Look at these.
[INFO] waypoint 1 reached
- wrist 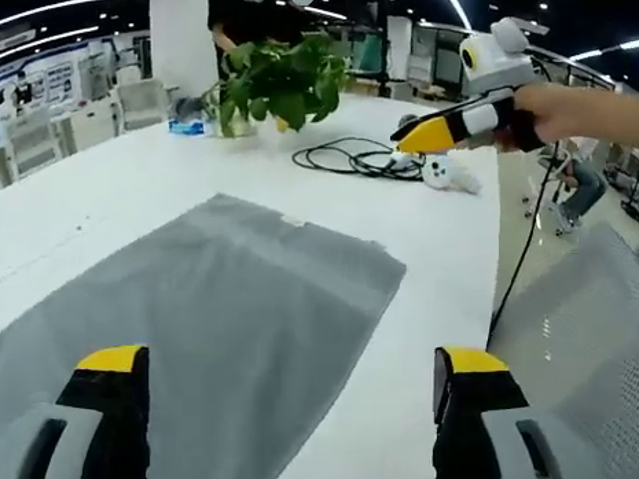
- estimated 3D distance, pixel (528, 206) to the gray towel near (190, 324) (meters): 3.135
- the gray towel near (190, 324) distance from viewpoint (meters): 0.266
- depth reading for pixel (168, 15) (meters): 2.407
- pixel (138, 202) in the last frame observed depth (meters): 0.461
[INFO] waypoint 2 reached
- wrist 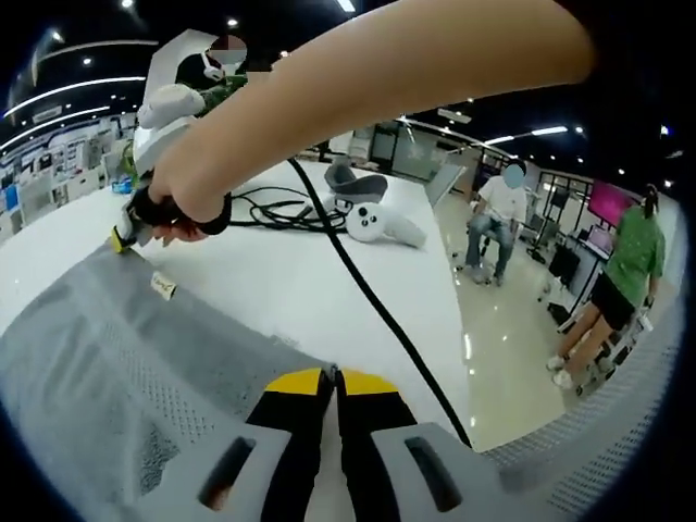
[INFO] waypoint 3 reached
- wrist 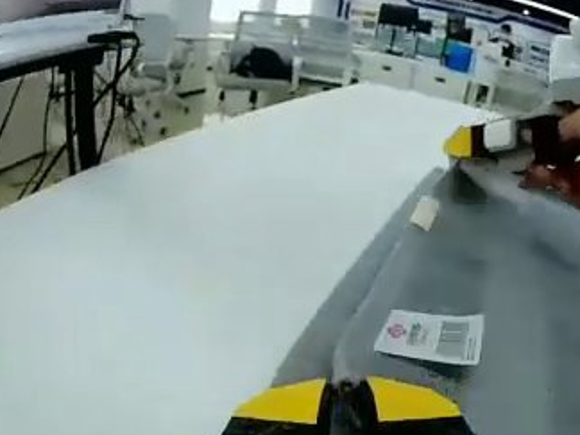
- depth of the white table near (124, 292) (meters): 0.181
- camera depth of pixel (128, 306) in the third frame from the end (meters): 0.271
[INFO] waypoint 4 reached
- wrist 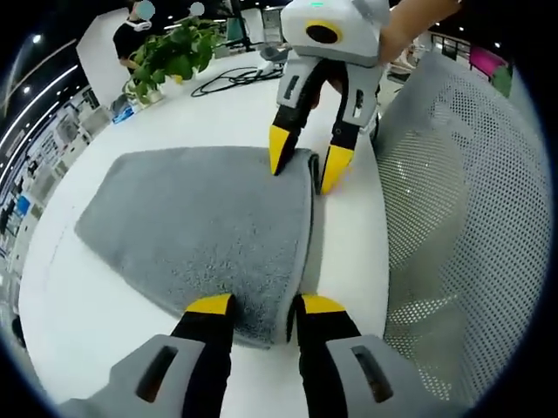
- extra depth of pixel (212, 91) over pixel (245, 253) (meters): 0.301
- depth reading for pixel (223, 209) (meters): 0.156
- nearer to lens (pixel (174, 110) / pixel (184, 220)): pixel (184, 220)
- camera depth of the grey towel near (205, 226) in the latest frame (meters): 0.148
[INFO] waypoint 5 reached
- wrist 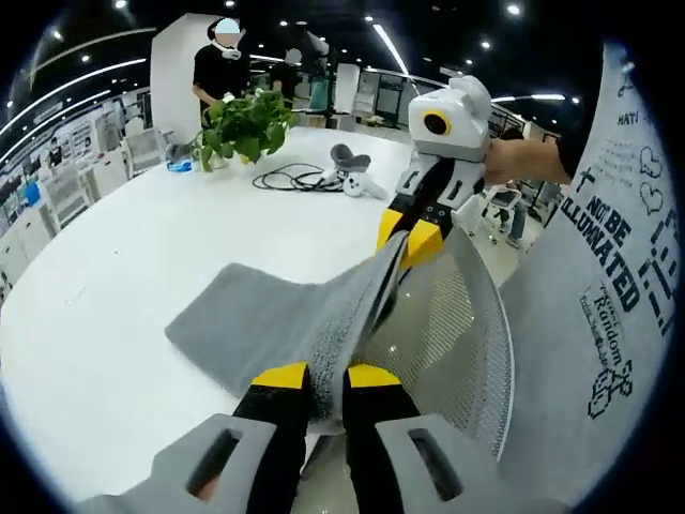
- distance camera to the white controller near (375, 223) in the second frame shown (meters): 0.355
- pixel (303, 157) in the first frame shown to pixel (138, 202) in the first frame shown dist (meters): 0.382
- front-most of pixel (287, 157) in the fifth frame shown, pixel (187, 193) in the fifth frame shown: pixel (187, 193) in the fifth frame shown
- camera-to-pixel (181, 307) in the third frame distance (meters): 0.178
